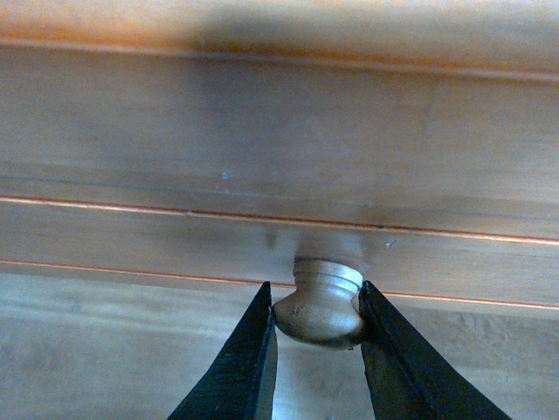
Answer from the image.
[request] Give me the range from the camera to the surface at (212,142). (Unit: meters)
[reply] It's about 0.053 meters away.
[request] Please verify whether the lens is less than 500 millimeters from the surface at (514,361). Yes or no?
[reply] Yes.
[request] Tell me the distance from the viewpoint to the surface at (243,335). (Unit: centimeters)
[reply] The surface at (243,335) sits about 7.4 centimeters away.
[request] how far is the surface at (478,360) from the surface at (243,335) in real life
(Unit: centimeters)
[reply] 40.4 centimeters
